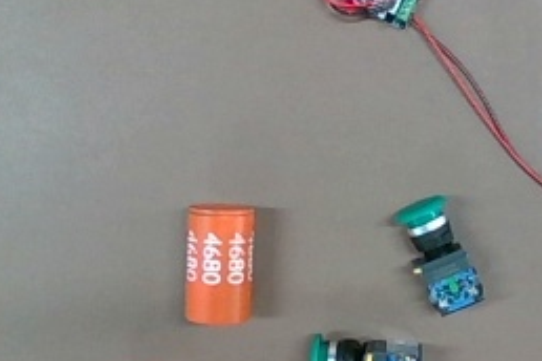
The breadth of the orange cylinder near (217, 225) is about 0.044 meters.
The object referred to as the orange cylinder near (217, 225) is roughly 0.082 meters long.
